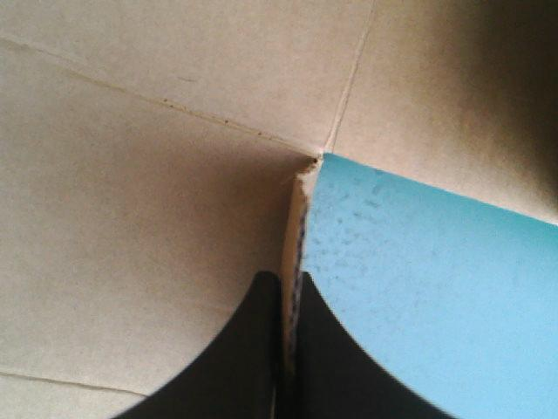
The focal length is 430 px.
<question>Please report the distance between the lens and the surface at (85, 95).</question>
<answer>Around 17.4cm.</answer>
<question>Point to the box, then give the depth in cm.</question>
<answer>(131, 218), 18.9cm</answer>
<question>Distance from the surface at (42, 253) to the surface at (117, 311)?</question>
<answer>Around 4.1cm.</answer>
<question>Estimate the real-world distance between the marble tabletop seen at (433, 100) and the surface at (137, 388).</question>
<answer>I can't tell, because I don't see any marble tabletop.</answer>
